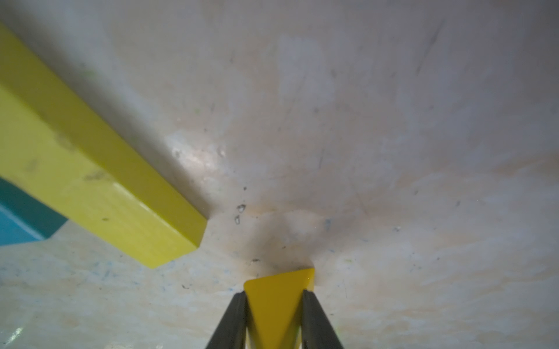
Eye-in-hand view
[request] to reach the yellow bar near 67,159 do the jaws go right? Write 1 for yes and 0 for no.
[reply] 0
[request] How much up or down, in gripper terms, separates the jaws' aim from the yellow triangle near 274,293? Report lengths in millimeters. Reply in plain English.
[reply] Moving 8 mm up aligns it.
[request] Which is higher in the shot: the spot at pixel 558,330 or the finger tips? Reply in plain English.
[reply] In the shot, the finger tips appear higher than the spot at pixel 558,330.
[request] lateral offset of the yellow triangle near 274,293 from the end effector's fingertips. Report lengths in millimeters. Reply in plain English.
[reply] About 1 mm to the left, I think.
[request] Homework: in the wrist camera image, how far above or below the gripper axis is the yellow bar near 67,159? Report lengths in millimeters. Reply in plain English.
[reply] A correction of 70 mm up.
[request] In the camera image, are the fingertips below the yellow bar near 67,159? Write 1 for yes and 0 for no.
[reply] 1.
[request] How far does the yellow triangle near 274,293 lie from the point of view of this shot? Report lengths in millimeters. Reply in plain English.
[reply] Roughly 88 mm.
